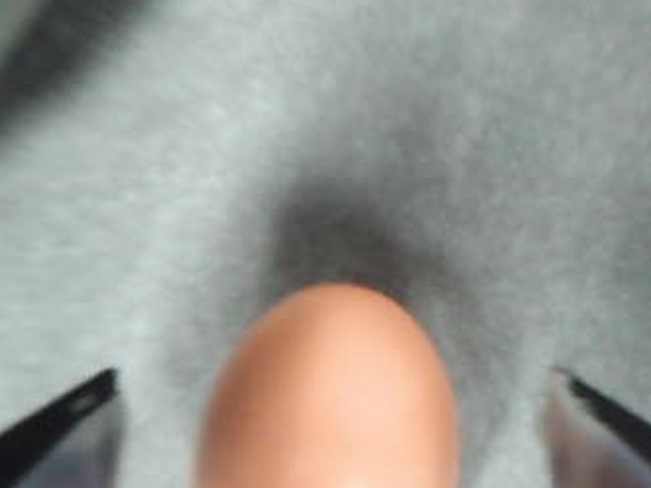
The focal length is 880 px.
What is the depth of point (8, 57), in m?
0.176
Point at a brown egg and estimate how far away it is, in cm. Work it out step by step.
Position in the image: (327, 473)
Endpoints: (196, 468), (458, 468)
Span in pixels = 458 − 196 = 262 px
Real span ≈ 4.2 cm
Depth = focal length × real span ÷ span in pixels = 880 × 4.2 ÷ 262 = 14.1 cm
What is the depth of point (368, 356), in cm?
13.6
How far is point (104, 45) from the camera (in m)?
0.174
